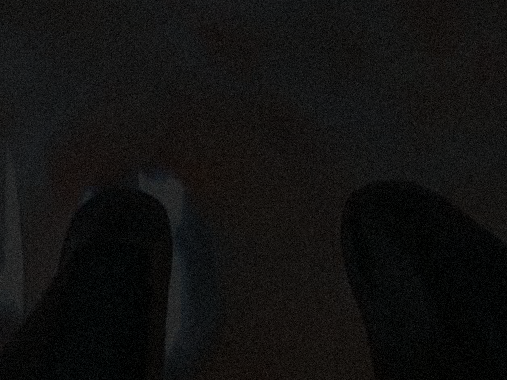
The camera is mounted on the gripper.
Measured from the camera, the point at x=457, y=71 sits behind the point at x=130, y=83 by 4.6cm.
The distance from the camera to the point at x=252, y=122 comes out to 20.7cm.
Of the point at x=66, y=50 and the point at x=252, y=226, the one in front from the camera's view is the point at x=252, y=226.
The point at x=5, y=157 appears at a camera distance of 17.0cm.
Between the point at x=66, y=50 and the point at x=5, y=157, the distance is 5.5cm.
